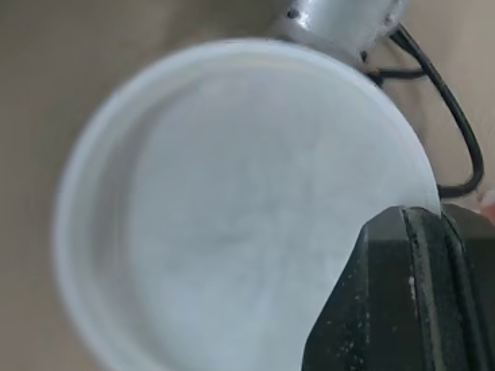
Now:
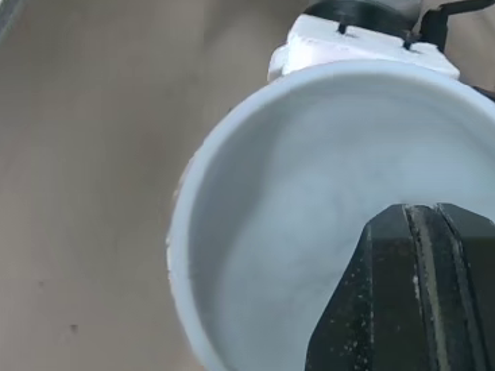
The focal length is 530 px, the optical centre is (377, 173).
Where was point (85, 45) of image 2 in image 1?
[37, 22]
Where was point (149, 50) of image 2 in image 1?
[99, 41]
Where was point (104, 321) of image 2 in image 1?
[4, 290]
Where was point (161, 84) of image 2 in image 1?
[105, 75]
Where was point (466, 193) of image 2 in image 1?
hidden
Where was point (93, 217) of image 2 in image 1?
[13, 189]
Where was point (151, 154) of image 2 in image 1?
hidden
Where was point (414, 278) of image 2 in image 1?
on the gripper
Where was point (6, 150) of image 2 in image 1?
out of view
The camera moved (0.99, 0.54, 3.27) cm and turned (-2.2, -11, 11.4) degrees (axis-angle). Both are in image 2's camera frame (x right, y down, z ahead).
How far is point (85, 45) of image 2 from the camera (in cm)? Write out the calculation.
In image 1: (37, 22)
Lens distortion: too large to triangulate
Depth by eye ≈ 24.0 cm
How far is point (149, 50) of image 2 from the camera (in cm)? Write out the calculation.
In image 1: (99, 41)
Lens distortion: small
Without the rotation = (99, 41) rotated by (2.2, 11, -11.4) degrees = (196, 75)
Disparity in x = 196 − 149 = 47 px
Pixels from centre = 196 − 377 = -181 px
Depth = (focal length × move right − pixels from centre × move ahead) / disparity = (530 × 0.99 − (-181) × 3.27) / 47 = (524.7 − (-591.87)) / 47 = 1116.57 / 47 = 23.8 cm
